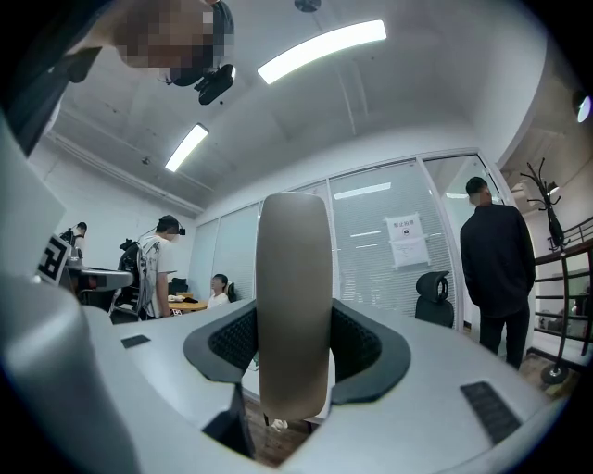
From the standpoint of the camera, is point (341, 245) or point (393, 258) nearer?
point (393, 258)

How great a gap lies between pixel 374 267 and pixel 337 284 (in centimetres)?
38.0

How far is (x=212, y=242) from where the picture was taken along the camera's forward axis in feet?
8.330

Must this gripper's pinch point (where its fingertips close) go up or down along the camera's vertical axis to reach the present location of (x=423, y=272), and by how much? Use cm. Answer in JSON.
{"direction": "down", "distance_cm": 28.1}

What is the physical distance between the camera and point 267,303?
7.8 centimetres

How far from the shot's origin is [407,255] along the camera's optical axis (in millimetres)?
1035

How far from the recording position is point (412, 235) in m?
1.049

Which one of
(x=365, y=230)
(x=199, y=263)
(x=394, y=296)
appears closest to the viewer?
(x=394, y=296)

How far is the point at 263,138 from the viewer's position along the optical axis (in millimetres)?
2283

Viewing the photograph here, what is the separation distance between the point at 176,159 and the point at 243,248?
5.892 ft

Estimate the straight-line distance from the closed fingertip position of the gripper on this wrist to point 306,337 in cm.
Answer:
3.8

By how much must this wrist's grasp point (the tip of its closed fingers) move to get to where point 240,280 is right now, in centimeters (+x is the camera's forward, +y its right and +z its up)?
(178.4, -79.9, -63.3)

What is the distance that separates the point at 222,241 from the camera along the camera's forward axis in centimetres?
236.0

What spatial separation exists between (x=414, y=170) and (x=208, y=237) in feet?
11.686

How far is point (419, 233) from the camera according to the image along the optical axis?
1023 millimetres

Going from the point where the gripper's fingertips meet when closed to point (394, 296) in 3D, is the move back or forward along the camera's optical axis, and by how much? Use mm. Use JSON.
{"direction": "forward", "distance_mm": 894}

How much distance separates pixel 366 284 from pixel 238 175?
117.60 inches

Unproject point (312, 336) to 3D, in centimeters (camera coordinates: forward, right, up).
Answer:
(7.3, 1.0, -6.2)

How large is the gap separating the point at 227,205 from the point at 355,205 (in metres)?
2.338

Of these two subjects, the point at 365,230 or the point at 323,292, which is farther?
the point at 365,230

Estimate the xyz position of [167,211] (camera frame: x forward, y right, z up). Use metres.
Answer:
(2.699, -3.158, 0.540)

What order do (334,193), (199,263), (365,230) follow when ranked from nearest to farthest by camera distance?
(365,230)
(334,193)
(199,263)

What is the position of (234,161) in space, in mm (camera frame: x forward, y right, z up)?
(2758, -1355, 1594)

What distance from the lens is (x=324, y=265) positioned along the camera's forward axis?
85 millimetres

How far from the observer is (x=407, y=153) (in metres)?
1.233

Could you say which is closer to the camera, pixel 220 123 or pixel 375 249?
pixel 375 249

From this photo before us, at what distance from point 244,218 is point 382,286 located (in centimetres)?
210.3
